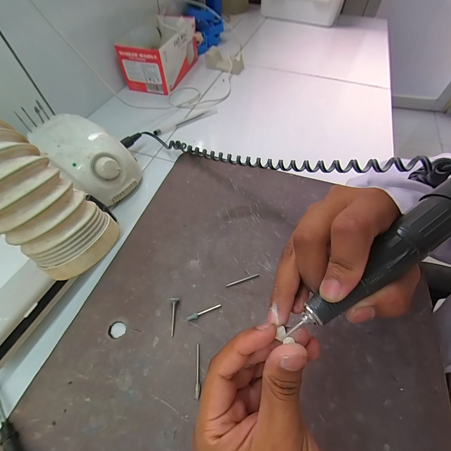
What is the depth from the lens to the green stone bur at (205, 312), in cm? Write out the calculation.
Edges: (187, 320), (220, 304)
Physical size across the view ≈ 4.3 cm
Size in the image = √((220 - 187)² + (320 - 304)²) = 37 px
Focal length ≈ 230 px
Distance = focal length · physical size / size in the image = 230 · 4.3 / 37 = 26.7 cm
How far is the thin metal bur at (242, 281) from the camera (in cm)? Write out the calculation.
Edges: (225, 286), (259, 274)
Physical size across the view ≈ 4.4 cm
Size in the image = √((259 - 225)² + (286 - 274)²) = 36 px
Distance = focal length · physical size / size in the image = 230 · 4.4 / 36 = 28.1 cm
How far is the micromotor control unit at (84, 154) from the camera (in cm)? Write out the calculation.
Edges: (51, 117), (128, 195)
Physical size across the view ≈ 16.4 cm
Size in the image = √((128 - 51)² + (195 - 117)²) = 110 px
Distance = focal length · physical size / size in the image = 230 · 16.4 / 110 = 34.3 cm
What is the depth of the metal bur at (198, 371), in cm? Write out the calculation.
Edges: (197, 343), (197, 400)
Physical size across the view ≈ 5.7 cm
Size in the image = 400 - 343 = 57 px
Distance = focal length · physical size / size in the image = 230 · 5.7 / 57 = 23.0 cm
